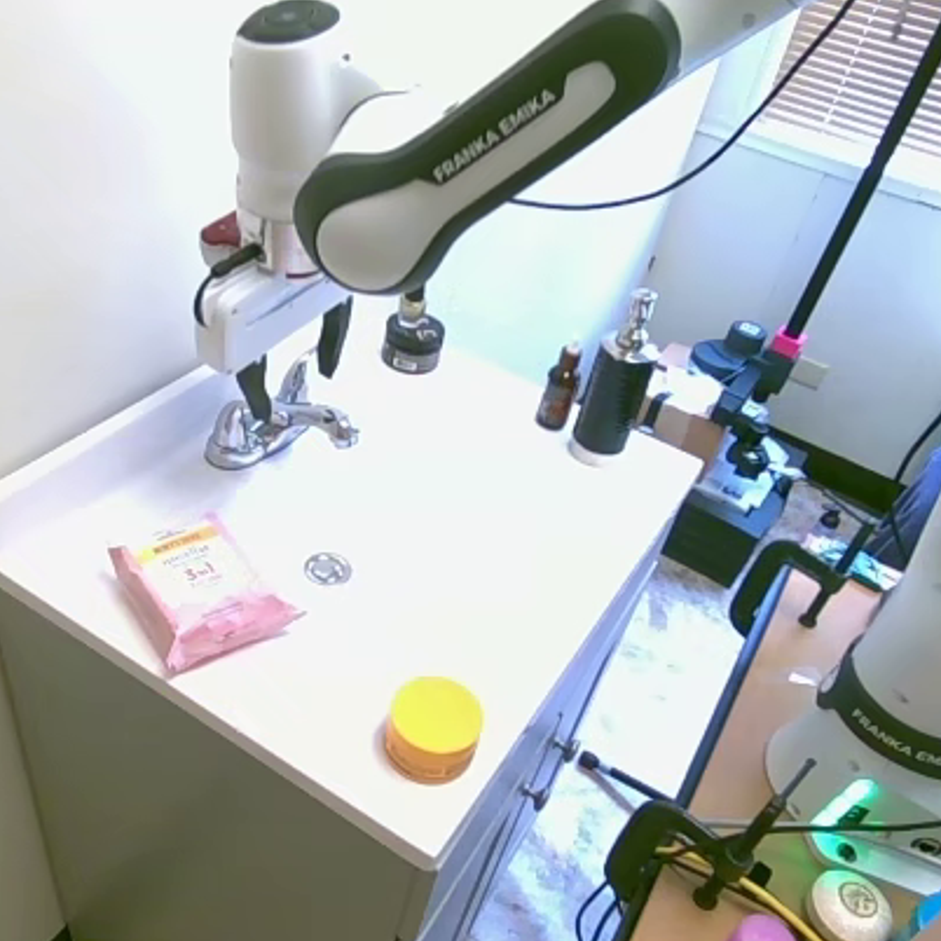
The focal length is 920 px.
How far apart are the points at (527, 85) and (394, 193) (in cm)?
9.8
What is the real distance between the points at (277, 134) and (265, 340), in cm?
18.0
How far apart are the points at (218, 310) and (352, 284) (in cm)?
14.8
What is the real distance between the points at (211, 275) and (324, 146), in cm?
12.7
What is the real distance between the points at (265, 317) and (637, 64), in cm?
35.7
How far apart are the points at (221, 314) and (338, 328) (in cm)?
17.2
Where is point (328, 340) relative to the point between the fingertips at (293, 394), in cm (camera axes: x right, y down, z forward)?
3.5, -4.7, -2.0
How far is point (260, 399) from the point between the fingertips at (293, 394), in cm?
6.5
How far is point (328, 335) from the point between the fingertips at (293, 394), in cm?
6.7
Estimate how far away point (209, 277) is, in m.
0.70
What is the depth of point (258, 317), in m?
0.75
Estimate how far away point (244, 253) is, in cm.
71.5
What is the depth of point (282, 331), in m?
0.79
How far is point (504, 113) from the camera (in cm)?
52.3
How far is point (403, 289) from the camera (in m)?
0.62
